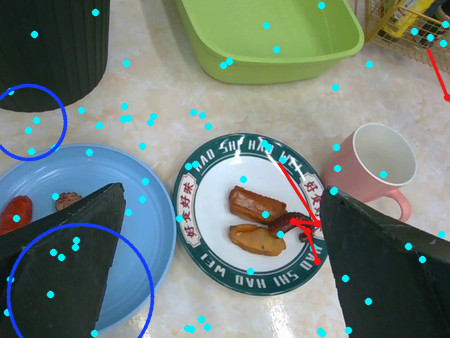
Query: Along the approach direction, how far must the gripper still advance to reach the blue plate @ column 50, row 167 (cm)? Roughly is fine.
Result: That'd be 14 cm.
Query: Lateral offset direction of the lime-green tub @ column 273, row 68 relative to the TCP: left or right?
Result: Should be right.
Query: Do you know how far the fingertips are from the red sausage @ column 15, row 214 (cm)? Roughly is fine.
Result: Distance is 27 cm.
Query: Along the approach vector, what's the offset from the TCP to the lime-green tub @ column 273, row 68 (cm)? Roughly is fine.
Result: Approximately 31 cm.
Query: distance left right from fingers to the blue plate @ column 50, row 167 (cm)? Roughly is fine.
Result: I'd say 19 cm left.
